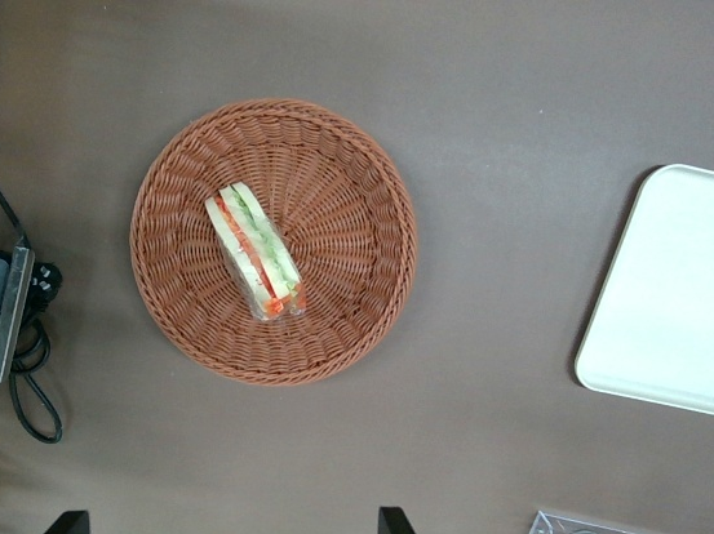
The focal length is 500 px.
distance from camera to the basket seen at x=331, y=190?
About 53.6 cm
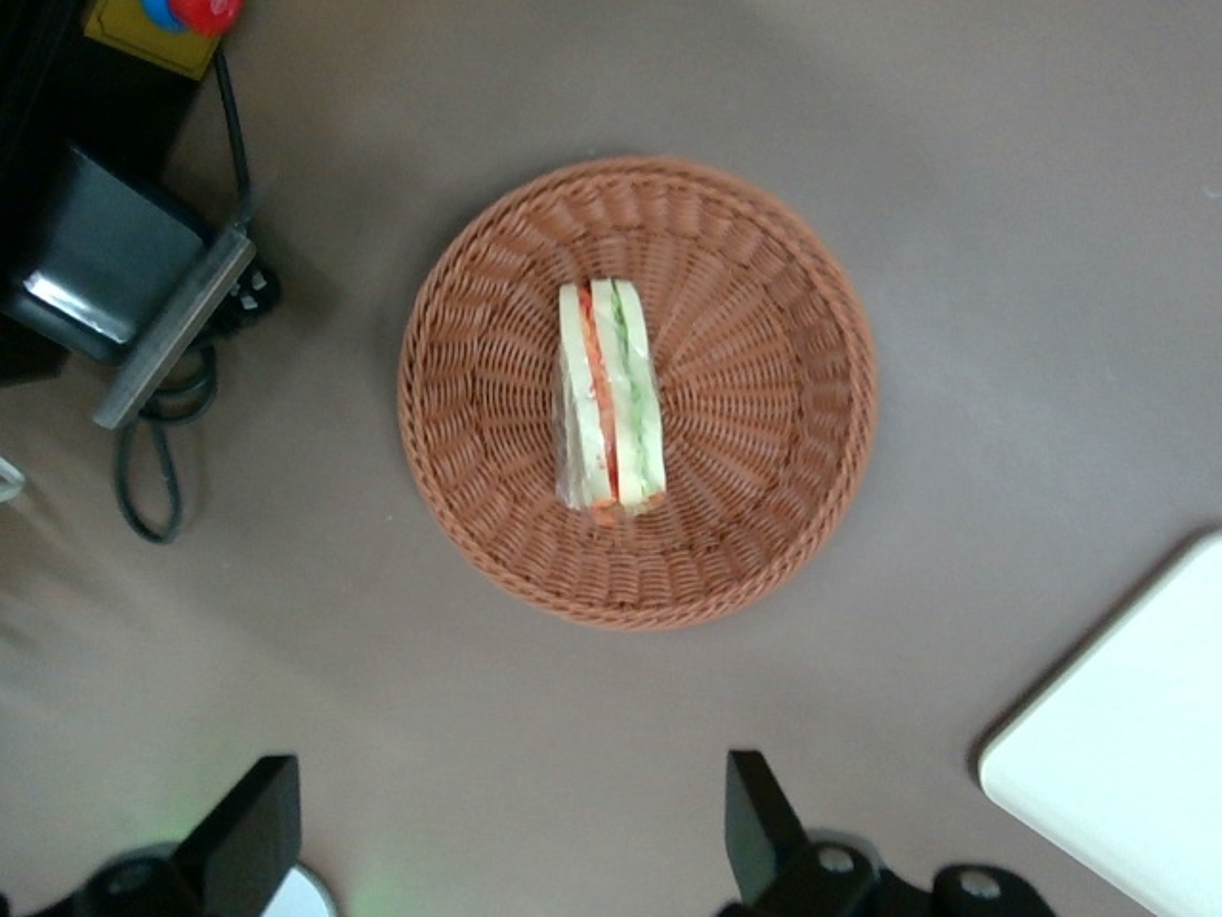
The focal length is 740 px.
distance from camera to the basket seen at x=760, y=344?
About 48.1 cm
